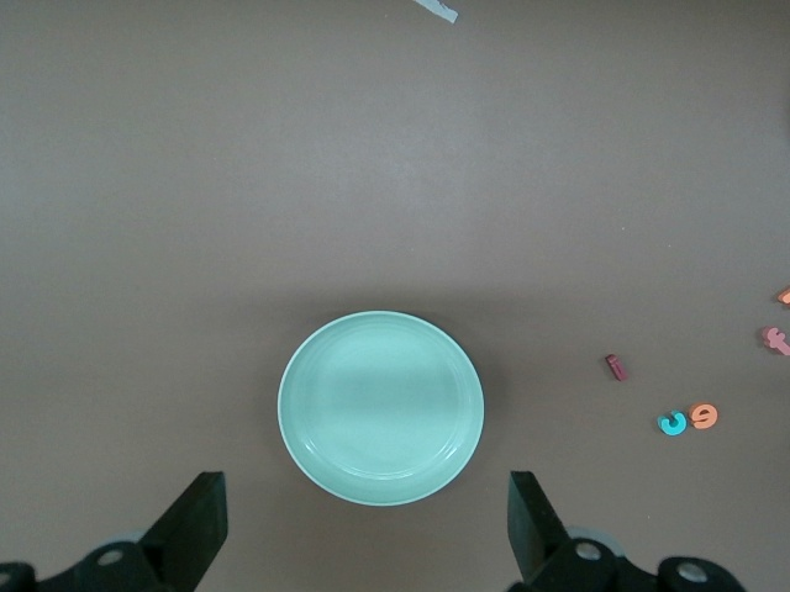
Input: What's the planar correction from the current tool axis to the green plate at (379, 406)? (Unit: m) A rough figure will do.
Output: left by 0.01 metres and down by 0.07 metres
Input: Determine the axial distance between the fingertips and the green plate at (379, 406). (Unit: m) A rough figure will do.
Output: ~0.31 metres
